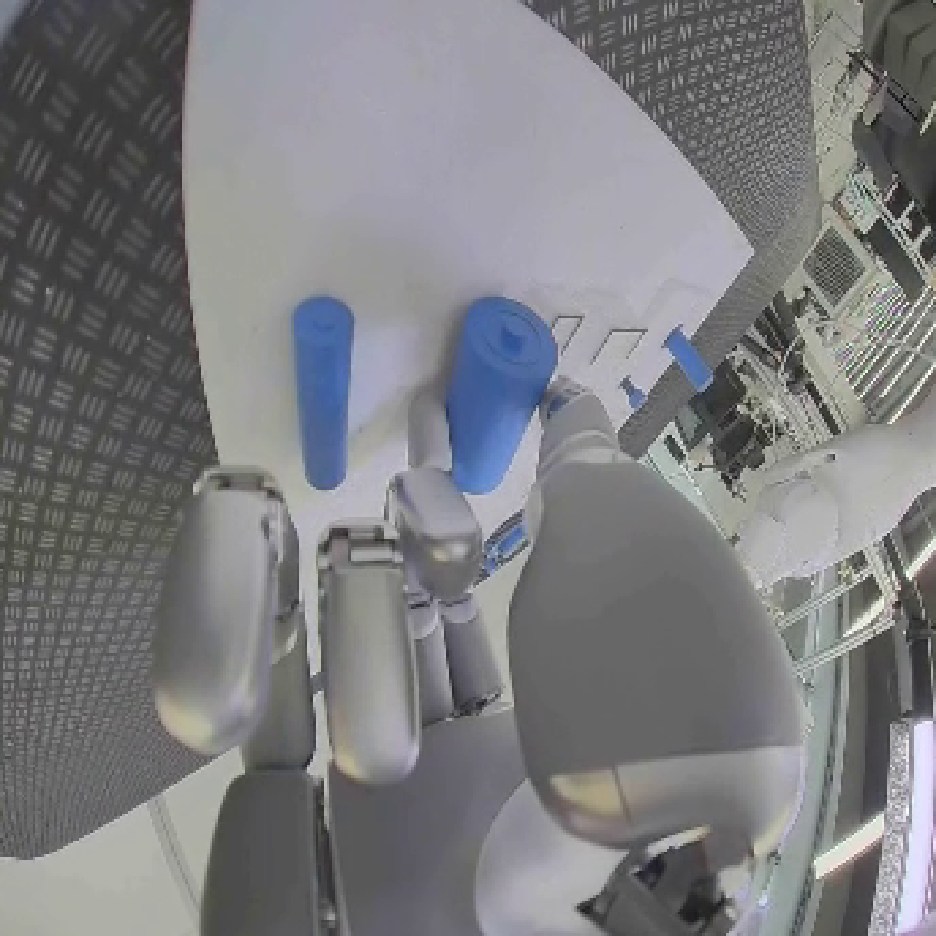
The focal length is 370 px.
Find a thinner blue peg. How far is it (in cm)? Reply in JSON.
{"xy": [322, 387], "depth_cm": 7.6}
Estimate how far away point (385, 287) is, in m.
0.09
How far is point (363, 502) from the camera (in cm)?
15.6
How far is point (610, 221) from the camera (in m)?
0.12
